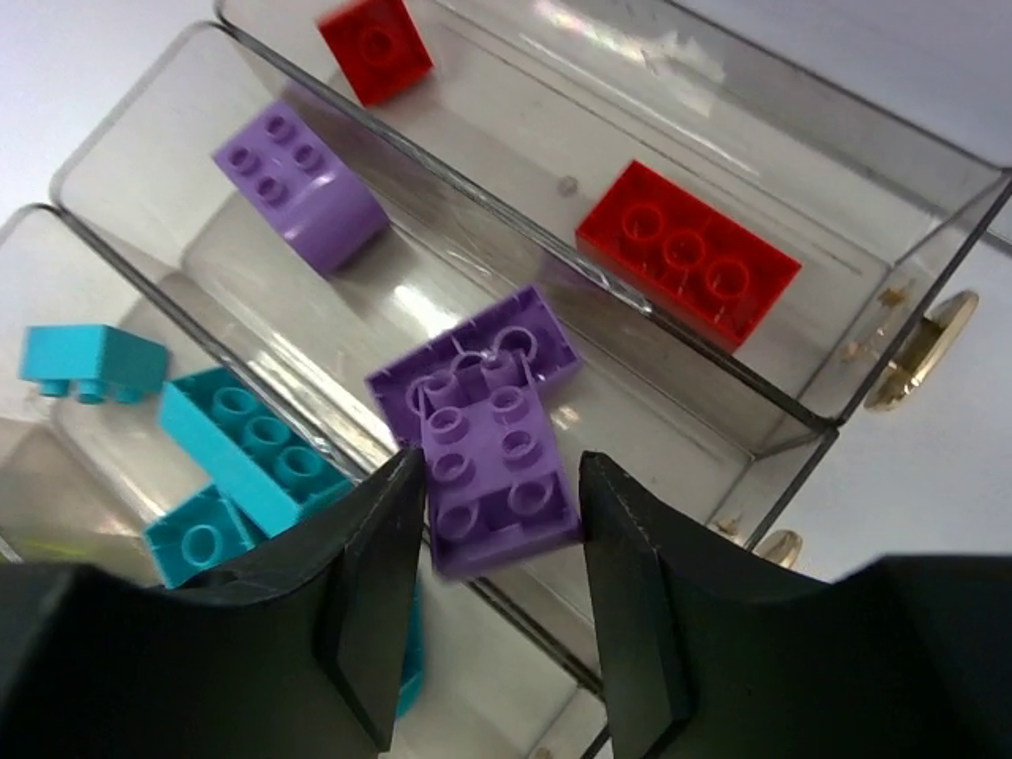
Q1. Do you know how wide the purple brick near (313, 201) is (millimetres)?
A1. 30 mm

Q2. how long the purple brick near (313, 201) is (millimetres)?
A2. 56 mm

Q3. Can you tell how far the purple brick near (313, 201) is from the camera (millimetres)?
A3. 201 mm

